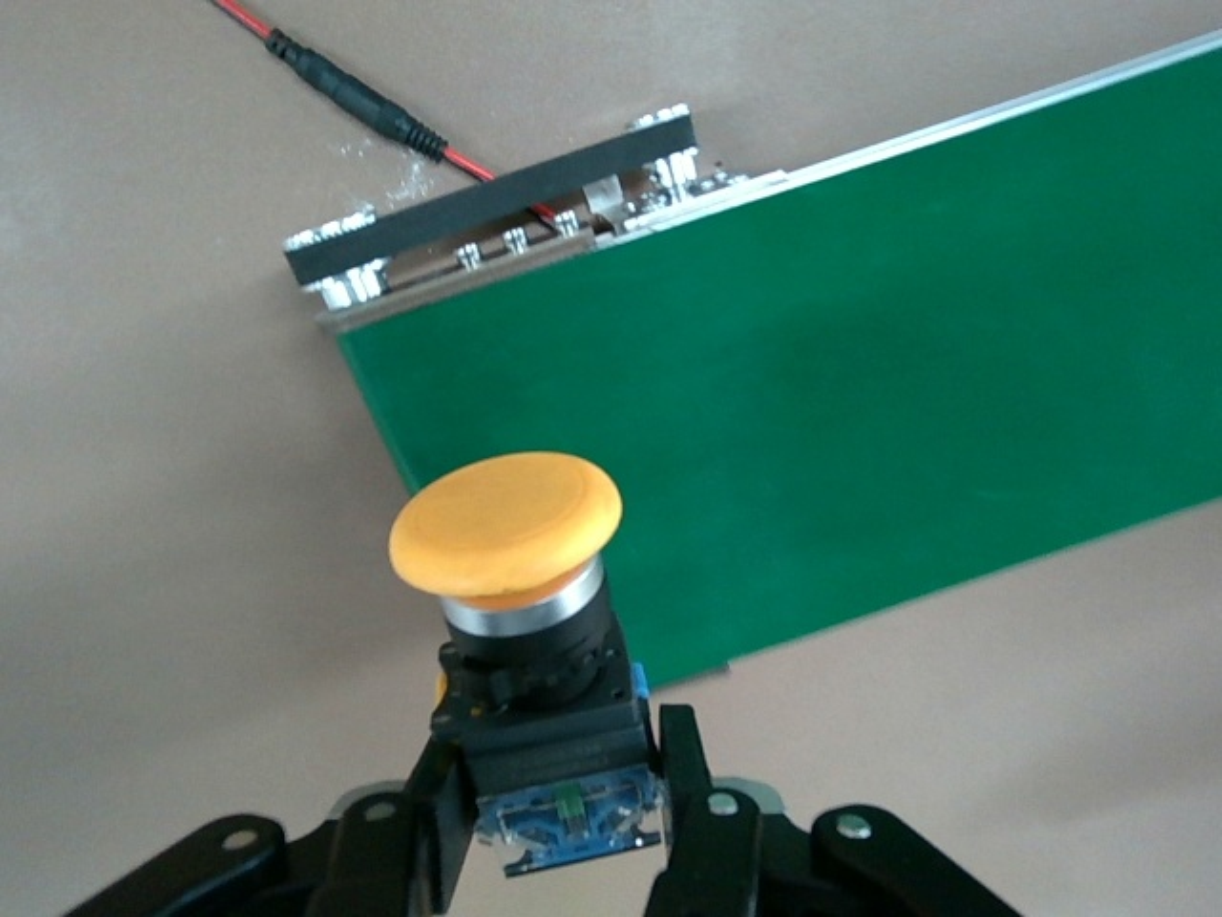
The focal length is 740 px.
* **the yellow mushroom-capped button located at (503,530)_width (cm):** 3.9
